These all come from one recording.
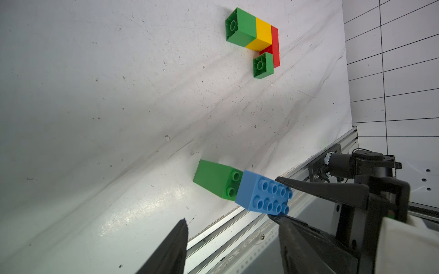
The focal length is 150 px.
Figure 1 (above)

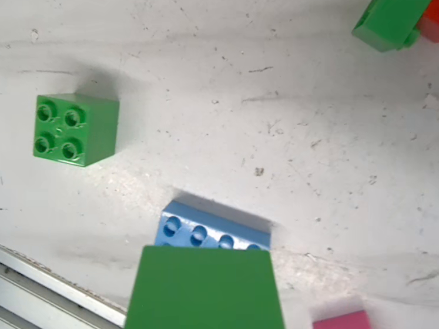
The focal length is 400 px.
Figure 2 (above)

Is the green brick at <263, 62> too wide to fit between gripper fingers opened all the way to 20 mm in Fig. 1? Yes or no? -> Yes.
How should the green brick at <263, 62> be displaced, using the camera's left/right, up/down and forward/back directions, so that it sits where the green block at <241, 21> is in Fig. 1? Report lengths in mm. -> 42 mm left; 37 mm up; 43 mm back.
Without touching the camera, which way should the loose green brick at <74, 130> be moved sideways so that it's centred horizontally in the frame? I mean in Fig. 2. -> Right.
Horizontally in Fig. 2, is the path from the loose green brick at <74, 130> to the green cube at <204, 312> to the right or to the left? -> Right.
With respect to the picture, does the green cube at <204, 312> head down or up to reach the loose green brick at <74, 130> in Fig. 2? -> Up.
